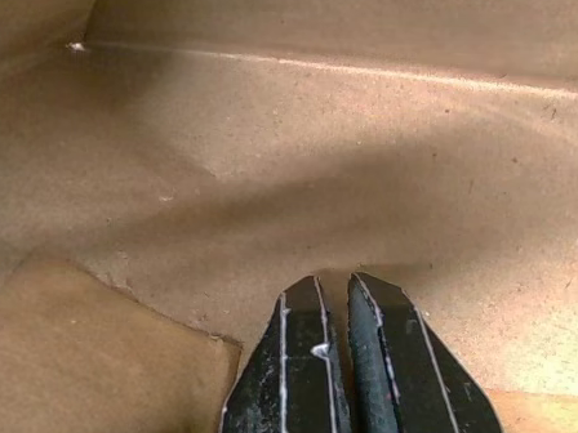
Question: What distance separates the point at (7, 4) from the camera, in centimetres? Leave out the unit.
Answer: 9.6

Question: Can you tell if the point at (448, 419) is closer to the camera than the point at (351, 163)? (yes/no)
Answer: yes

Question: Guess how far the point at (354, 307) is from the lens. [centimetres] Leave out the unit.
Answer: 9.4

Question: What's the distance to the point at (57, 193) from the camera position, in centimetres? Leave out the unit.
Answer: 10.4

